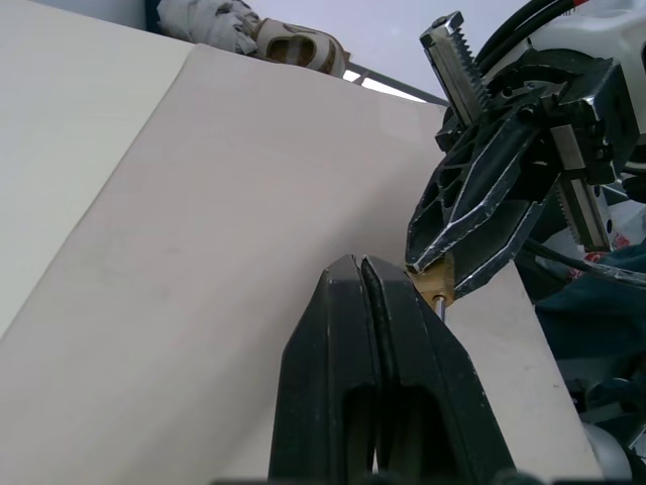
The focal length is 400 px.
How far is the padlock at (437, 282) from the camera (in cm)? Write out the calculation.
Actual size ≈ 1.3 cm
Edges: (430, 265), (448, 306)
Size in pixels = sqrt((448 - 430)^2 + (306 - 265)^2) = 45 px
Depth = focal length * actual size / size in pixels = 400 * 1.3 / 45 = 11.6 cm
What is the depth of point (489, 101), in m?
0.144
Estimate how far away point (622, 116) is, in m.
0.128
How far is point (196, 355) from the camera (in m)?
0.239
